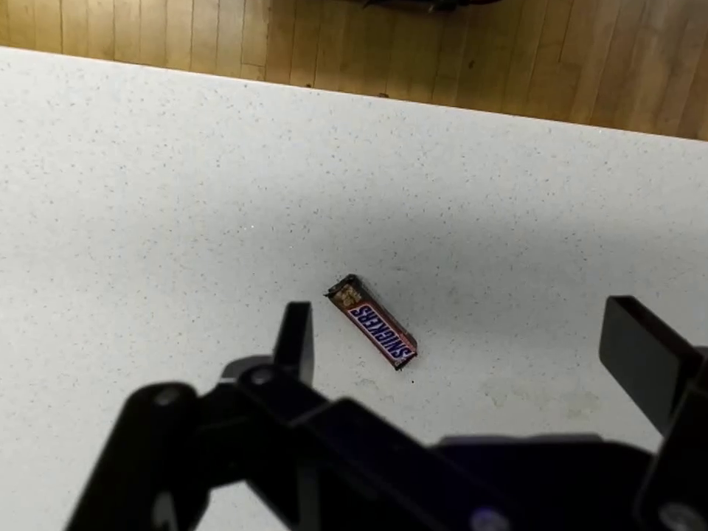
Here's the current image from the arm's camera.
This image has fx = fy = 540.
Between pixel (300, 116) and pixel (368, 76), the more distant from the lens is pixel (368, 76).
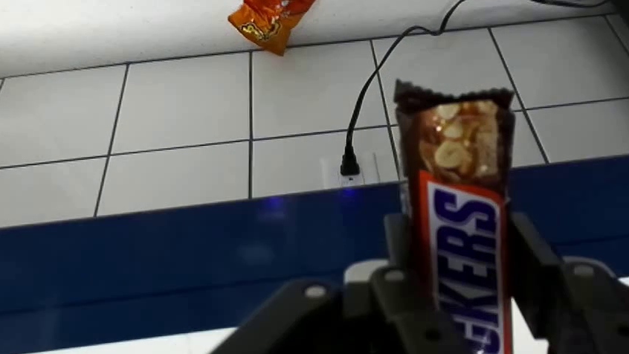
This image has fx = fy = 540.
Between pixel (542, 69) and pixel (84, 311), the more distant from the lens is pixel (542, 69).
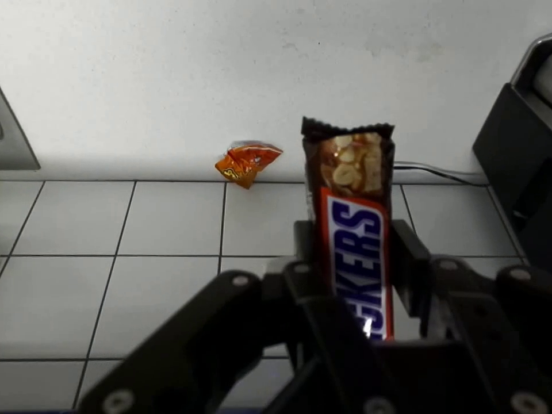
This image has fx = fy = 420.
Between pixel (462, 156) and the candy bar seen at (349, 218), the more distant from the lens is pixel (462, 156).
